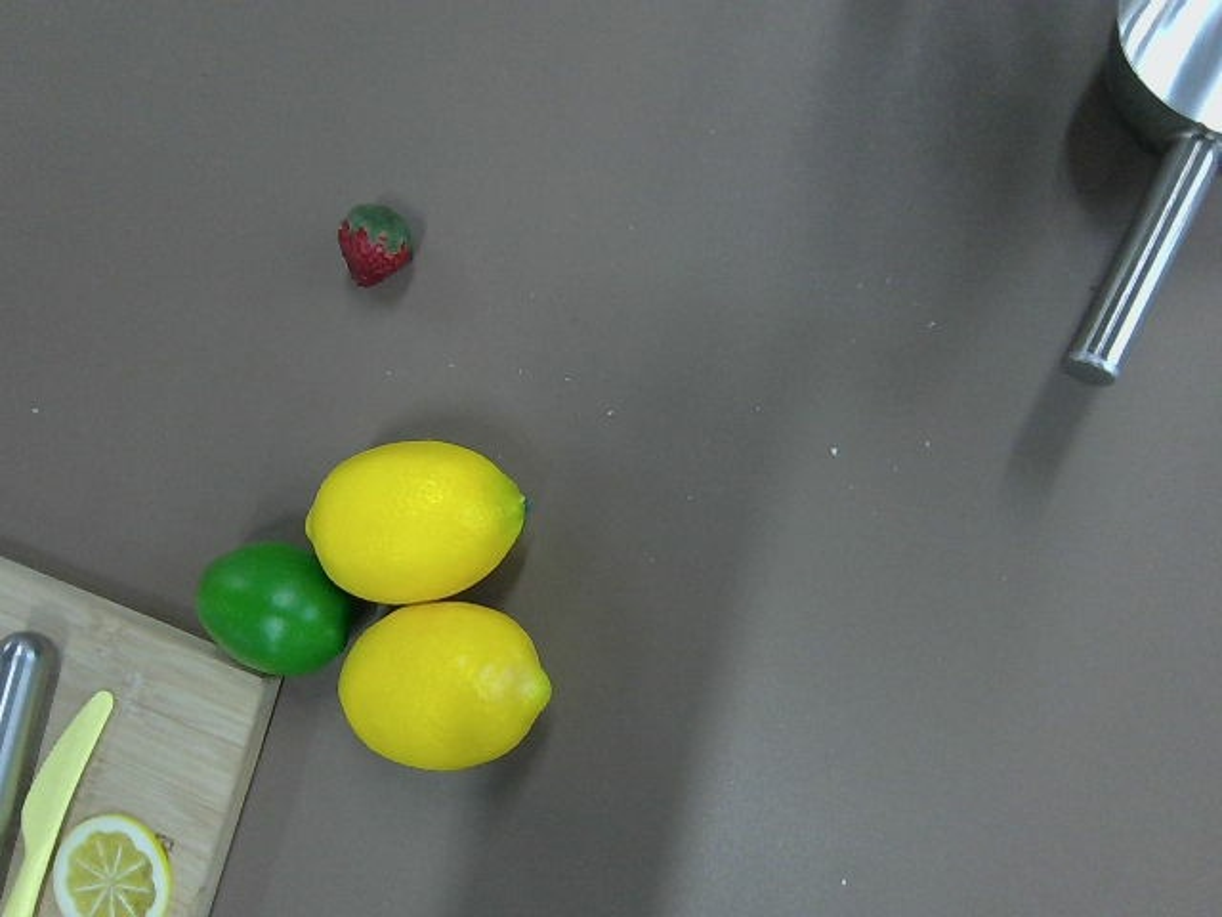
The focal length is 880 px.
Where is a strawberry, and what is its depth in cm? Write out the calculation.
Pixel: (375, 239)
Edges: (361, 206), (388, 275)
Apparent size = sqrt((388 - 361)^2 + (275 - 206)^2) = 74 px
Real size ≈ 3.2 cm
Distance = focal length * real size / apparent size = 880 * 3.2 / 74 = 38.1 cm
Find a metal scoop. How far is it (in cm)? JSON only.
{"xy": [1165, 62], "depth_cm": 32.4}
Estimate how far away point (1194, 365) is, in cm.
34.6
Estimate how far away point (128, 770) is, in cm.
40.4
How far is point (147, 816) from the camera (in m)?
0.401
